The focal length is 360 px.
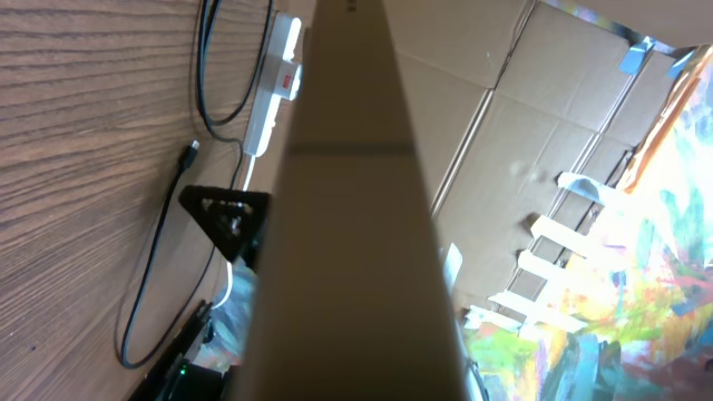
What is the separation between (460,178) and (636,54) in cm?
50.5

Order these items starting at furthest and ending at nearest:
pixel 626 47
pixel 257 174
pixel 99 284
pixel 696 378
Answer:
1. pixel 696 378
2. pixel 626 47
3. pixel 257 174
4. pixel 99 284

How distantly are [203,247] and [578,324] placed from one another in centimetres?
117.0

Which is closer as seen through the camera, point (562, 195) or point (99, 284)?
point (99, 284)

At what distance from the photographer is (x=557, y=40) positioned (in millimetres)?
858

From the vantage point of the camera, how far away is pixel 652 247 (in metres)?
1.042

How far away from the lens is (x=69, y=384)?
28.8 centimetres

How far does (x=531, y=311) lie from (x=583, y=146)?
0.528m

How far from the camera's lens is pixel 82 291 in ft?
0.859

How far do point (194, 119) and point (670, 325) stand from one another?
1472 millimetres

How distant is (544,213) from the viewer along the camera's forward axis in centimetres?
101.4

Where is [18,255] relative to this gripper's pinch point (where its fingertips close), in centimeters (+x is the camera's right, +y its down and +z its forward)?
(-18.0, -0.5, 9.6)

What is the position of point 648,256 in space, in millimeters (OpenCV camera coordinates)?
(857, 163, 1053)

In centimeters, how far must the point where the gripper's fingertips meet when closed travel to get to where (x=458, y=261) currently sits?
103.4

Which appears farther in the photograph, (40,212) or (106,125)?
(106,125)

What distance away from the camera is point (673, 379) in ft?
3.975

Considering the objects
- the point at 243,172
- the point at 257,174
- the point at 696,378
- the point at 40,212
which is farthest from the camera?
the point at 696,378

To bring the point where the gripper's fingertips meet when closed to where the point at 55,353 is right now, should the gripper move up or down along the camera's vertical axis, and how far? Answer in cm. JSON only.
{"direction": "down", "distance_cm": 7.5}

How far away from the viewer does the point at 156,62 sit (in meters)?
0.254

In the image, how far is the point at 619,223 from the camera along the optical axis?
101.8 centimetres

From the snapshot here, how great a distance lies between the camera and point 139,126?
10.25 inches

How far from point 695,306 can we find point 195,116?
1477mm

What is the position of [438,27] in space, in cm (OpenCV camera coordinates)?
(19.2, -41.3, 85.5)

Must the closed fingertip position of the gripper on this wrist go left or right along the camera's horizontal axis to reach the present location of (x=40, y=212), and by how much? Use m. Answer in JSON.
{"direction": "left", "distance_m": 0.173}

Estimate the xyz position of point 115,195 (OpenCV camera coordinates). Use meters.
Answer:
(-0.175, -0.004, 0.259)

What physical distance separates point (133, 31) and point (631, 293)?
54.05 inches

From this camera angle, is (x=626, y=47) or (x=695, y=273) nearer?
(x=626, y=47)
